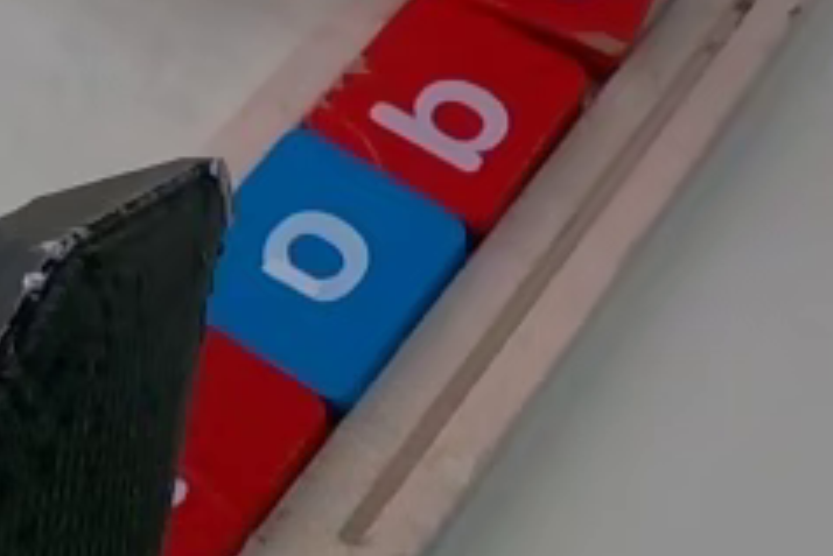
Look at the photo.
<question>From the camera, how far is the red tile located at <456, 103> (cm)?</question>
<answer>20.2</answer>
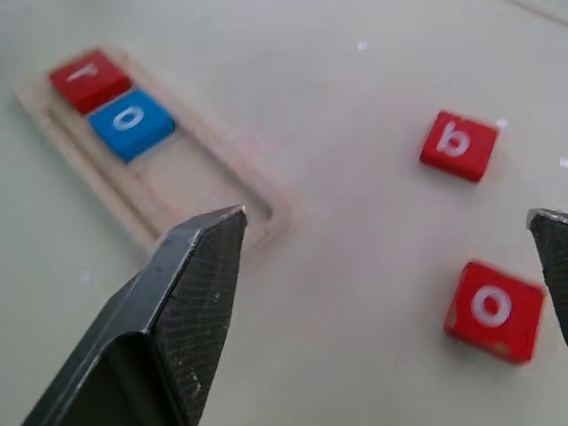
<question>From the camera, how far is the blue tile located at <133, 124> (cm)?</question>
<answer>20.3</answer>
